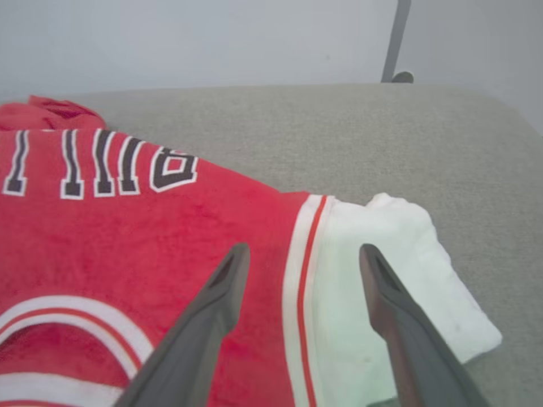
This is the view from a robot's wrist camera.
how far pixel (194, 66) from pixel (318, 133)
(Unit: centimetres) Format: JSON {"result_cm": 32.4}
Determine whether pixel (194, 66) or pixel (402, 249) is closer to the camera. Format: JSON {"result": "pixel (402, 249)"}
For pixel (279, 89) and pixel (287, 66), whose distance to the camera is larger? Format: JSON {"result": "pixel (287, 66)"}
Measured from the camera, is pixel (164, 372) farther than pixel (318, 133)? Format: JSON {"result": false}
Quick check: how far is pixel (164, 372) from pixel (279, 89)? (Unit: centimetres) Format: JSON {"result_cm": 32.2}
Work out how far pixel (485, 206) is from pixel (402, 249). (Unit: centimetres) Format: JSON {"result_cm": 12.1}
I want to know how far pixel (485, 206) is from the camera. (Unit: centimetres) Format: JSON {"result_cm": 21.3}
